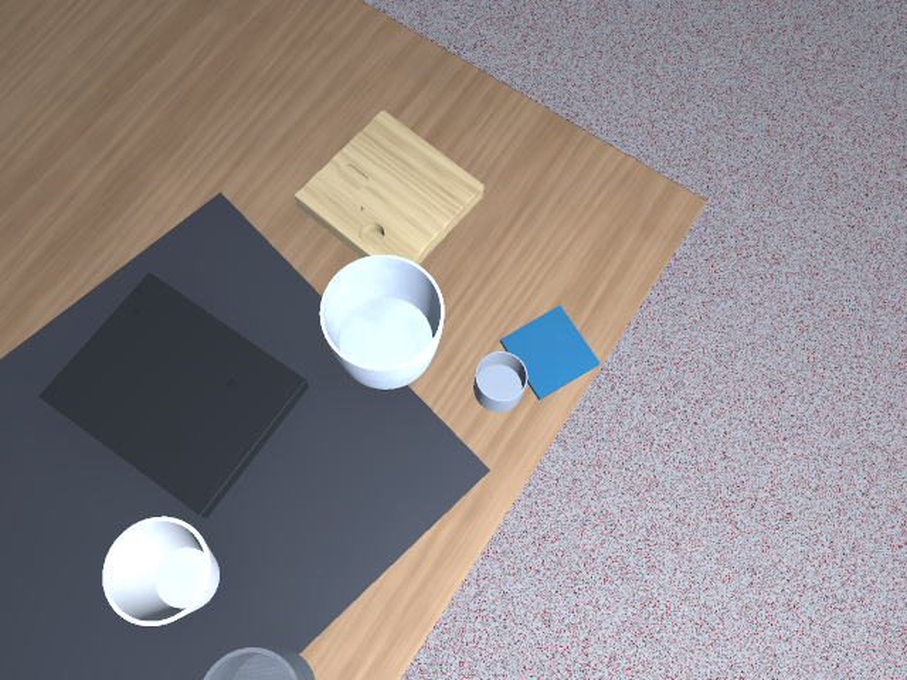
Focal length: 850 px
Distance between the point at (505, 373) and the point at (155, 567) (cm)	31.0
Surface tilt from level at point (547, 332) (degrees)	0
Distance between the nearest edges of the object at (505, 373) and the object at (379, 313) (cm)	3.5
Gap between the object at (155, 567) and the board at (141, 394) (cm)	1.7
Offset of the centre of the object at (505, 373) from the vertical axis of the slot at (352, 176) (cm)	22.3
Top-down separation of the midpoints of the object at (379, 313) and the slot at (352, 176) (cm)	15.0
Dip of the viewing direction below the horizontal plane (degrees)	71
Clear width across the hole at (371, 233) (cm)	2.2
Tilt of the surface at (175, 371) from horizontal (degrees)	0
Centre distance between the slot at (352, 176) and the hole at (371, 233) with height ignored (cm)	5.9
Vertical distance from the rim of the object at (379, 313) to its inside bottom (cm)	6.7
